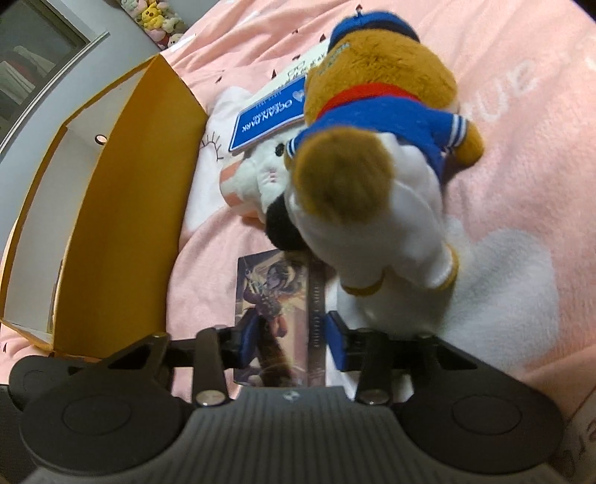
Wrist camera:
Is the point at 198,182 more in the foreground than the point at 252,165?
no
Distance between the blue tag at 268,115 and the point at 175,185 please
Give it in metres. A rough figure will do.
0.15 m
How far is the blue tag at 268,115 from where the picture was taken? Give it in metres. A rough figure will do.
0.15 m
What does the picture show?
A gripper reaches toward a dark illustrated card or case on a pink blanket, beside plush toys and an open yellow box.
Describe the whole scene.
A black gripper with blue tips is held over a pink patterned blanket, with a dark illustrated card or case between its fingers. Next to it are a brown plush toy in a blue top and white trousers, a white and black plush, and a blue tag with white lettering. An open yellow box with a white interior stands on the left, with a grey wall and a window or glass panel behind it.
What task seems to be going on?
Picking up a small item from a bed
